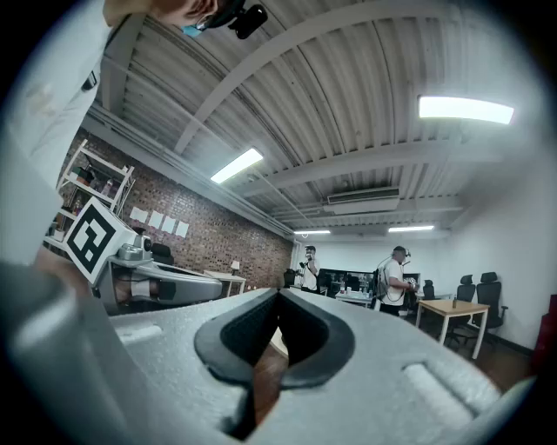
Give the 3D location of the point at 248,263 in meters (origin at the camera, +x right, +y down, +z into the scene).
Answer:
(-0.969, 1.189, 3.675)

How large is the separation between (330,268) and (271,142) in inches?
182.04

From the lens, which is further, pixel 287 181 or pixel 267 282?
pixel 267 282

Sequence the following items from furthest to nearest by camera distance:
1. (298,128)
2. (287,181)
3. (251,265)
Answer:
(251,265)
(287,181)
(298,128)

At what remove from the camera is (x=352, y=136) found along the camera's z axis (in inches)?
59.95

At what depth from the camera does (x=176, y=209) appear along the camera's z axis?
2204mm

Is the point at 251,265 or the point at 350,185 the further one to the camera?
the point at 251,265

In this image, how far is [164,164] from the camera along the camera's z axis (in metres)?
1.990

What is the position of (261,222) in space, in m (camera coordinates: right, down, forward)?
(-0.644, -0.002, 4.147)

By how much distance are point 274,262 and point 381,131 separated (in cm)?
454.3

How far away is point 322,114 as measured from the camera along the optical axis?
134.4cm

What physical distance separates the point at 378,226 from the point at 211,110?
5.150 m

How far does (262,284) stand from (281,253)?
1.418 metres

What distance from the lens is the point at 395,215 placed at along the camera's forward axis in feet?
10.526

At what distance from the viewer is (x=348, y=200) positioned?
242.1 centimetres

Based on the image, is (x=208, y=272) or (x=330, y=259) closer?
(x=208, y=272)

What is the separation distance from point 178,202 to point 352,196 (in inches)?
135.90

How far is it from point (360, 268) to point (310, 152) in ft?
13.891

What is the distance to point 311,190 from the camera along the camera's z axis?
2.867 m

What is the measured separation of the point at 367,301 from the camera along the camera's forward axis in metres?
2.031

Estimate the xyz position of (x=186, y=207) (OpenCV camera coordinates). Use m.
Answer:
(-1.976, -0.328, 2.381)

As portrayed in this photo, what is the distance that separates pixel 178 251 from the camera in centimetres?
219.8

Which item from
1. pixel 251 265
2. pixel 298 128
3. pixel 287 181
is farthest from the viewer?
pixel 251 265
